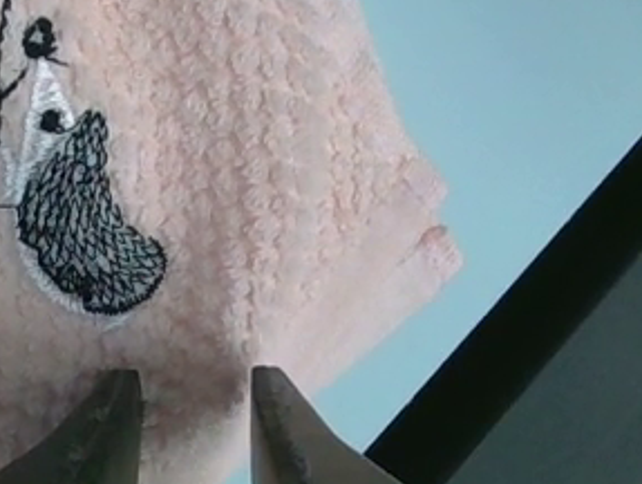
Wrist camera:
How much deeper does the point at x=591, y=193 sit in the image than the point at x=350, y=140 (inches)? Format: JSON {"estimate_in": 2.3}
Which object lies further away from the lens, the point at x=618, y=173 or the point at x=63, y=382? Format: JSON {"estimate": "point at x=618, y=173"}
The point at x=479, y=317 from the point at x=117, y=157, distance (inches)? Format: JSON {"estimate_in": 4.0}
What's the distance to the point at x=117, y=157 from the camera position (inches)? Format: JSON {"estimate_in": 5.4}
Camera-to-point at x=479, y=317 range (inches)? Format: JSON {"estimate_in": 8.1}
